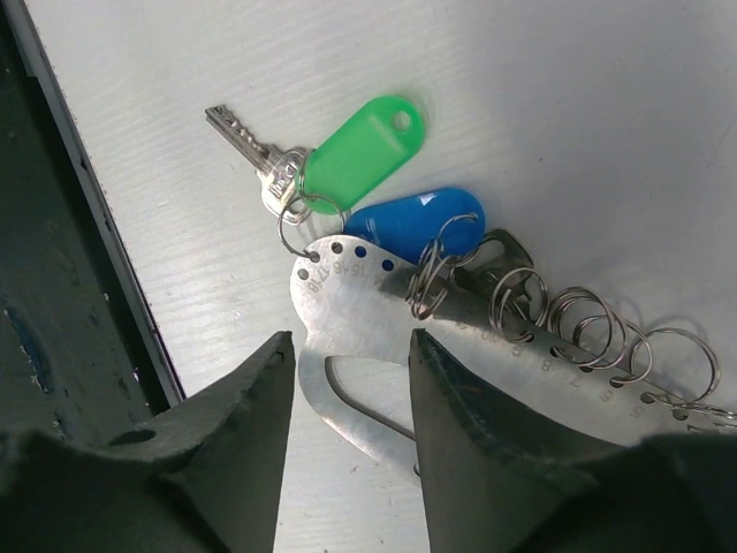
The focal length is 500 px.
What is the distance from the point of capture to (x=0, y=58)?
0.671 ft

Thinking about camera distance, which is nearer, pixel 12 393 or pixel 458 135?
pixel 458 135

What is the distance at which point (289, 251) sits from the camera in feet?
0.604

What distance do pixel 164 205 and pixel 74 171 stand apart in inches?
2.14

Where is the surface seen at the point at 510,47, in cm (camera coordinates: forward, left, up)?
(14.4, -4.1, 6.6)

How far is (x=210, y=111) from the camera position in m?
0.177

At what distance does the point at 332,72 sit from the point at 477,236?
0.071 metres

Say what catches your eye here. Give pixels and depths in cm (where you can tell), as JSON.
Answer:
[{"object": "green-headed key", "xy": [371, 138], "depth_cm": 15.8}, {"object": "blue-headed key", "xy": [410, 218], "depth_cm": 16.3}, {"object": "keyring", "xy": [363, 302]}]

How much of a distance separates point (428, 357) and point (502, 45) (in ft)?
0.306

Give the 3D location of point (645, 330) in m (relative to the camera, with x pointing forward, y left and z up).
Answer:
(0.154, -0.085, -0.016)

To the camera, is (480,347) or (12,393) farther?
(12,393)

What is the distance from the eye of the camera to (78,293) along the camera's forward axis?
0.744 feet

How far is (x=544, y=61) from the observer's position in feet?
0.467

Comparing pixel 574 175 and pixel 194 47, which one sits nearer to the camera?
pixel 574 175

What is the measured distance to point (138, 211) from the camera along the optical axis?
201 millimetres

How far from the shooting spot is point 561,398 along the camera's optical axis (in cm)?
16.4

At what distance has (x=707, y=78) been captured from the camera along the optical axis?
13.2 cm

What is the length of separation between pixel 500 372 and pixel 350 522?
100mm
